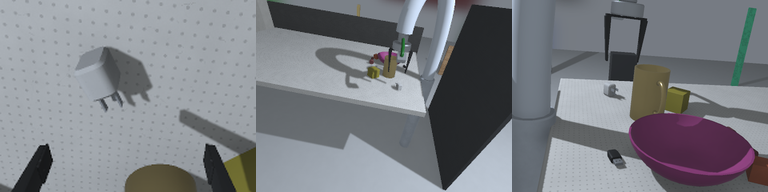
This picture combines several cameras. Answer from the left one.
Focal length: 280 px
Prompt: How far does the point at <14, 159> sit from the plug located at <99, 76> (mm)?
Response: 155 mm

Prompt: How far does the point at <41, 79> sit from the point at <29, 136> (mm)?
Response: 65 mm

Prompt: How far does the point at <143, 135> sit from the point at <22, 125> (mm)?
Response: 111 mm

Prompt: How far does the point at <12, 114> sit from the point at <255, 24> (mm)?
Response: 208 mm

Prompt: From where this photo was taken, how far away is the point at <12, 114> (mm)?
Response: 253 mm

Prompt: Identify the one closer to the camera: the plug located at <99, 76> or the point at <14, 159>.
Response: the plug located at <99, 76>

